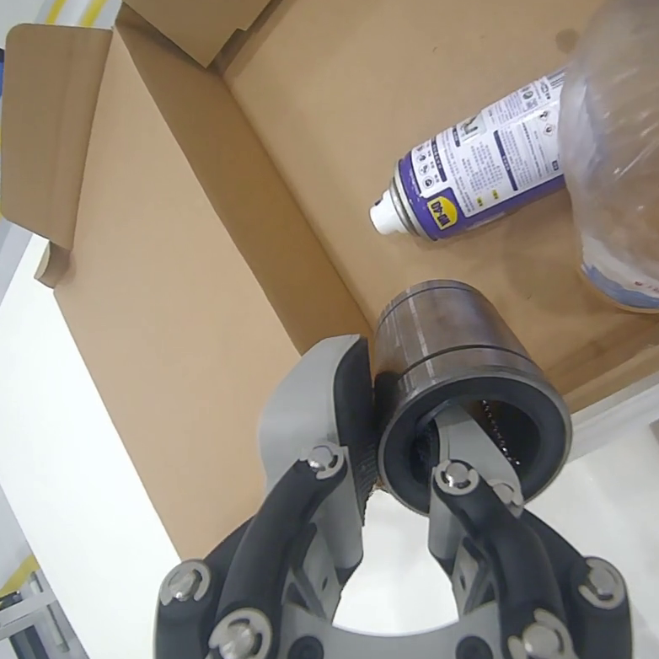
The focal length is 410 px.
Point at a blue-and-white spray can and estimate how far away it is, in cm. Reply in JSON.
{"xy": [475, 170], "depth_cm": 17.0}
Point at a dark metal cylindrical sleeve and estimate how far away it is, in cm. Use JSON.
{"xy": [461, 379], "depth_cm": 9.7}
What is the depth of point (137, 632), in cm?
41.5
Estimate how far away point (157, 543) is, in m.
0.375
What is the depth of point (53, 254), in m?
0.348
